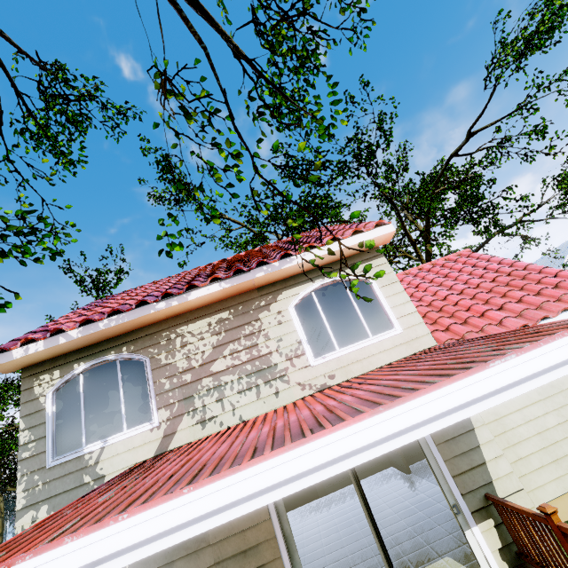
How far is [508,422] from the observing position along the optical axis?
19.6 ft

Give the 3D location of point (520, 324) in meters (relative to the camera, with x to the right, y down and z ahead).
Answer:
(5.23, 0.89, 6.29)

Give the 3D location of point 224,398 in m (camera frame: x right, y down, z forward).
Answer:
(-1.12, 2.16, 5.38)

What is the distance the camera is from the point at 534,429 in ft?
19.3

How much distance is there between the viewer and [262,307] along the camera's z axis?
20.1 feet

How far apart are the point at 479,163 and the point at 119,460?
19.8 meters

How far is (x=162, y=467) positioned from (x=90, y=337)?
342 cm

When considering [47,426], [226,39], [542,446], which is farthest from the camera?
[542,446]

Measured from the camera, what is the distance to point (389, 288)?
20.3 ft

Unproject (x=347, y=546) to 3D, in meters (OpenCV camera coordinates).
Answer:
(1.50, 6.18, 6.69)

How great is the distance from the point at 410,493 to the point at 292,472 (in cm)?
846

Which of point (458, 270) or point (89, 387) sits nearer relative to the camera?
point (89, 387)

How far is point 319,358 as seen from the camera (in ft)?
18.5

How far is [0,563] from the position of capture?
1996 millimetres

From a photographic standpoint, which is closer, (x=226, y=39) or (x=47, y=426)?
(x=226, y=39)

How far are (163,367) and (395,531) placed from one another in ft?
21.0

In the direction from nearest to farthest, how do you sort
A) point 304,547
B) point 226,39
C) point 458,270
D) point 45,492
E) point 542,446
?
1. point 226,39
2. point 45,492
3. point 542,446
4. point 304,547
5. point 458,270

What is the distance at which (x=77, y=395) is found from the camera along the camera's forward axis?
5.55 meters

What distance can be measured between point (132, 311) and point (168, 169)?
137 inches

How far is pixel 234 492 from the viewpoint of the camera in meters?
2.10

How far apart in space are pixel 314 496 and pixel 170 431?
884 cm

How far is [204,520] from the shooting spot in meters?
2.11

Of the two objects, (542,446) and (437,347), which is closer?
(437,347)
